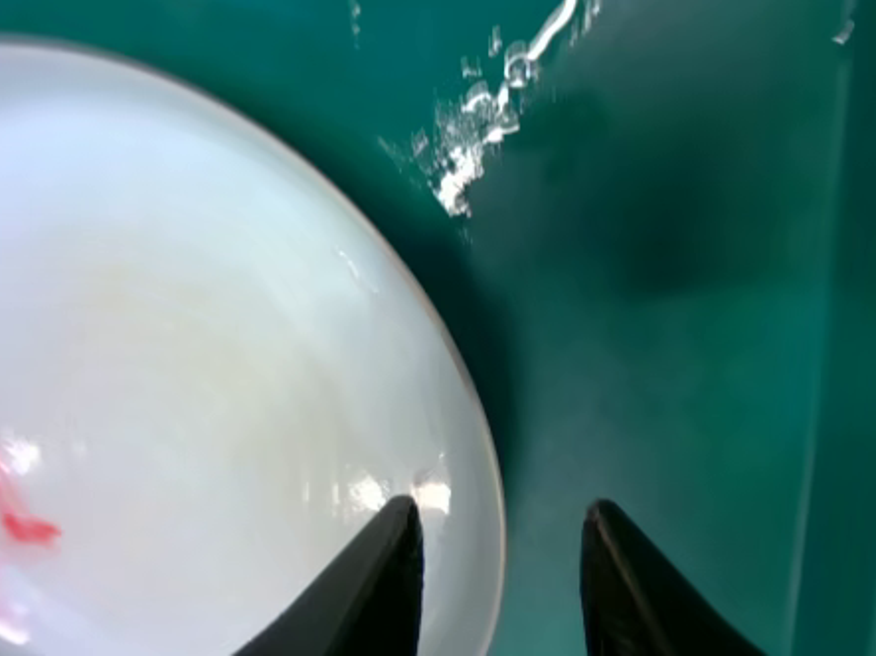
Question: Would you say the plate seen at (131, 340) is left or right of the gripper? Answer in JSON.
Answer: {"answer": "left"}

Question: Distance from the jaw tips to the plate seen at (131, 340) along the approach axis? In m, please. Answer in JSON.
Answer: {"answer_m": 0.057}

